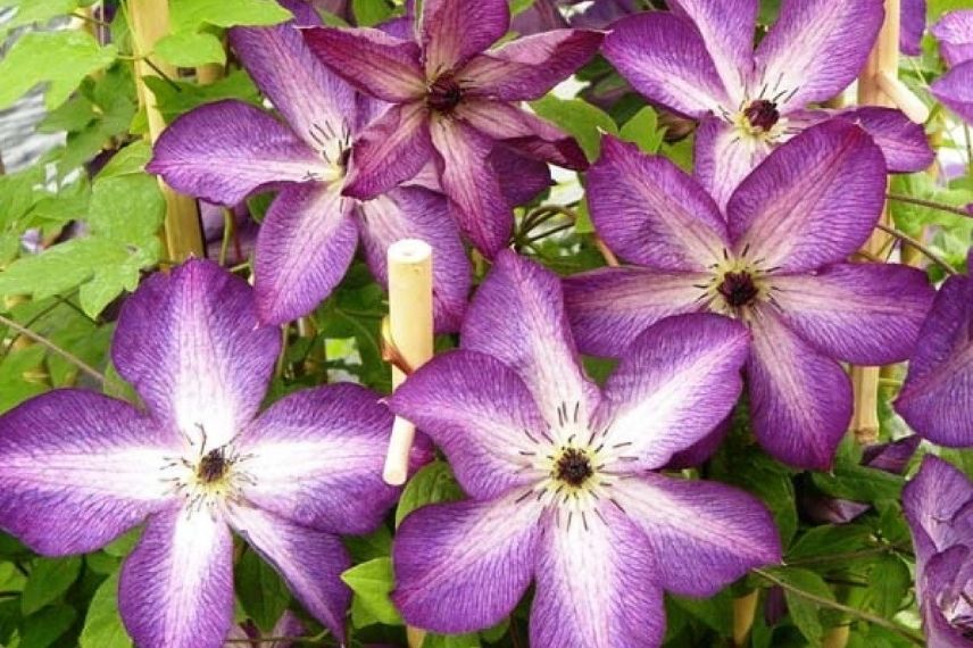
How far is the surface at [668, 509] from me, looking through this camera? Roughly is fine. Its depth is about 52 cm.
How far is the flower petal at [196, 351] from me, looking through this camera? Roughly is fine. Its depth is about 54 cm.
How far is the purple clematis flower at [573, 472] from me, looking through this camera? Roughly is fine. Its depth is about 52 cm.
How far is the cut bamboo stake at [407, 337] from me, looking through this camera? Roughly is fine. Its depth is about 51 cm.
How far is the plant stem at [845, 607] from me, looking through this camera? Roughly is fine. Its depth is about 57 cm.
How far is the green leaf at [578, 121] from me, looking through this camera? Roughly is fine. Its depth is about 57 cm.
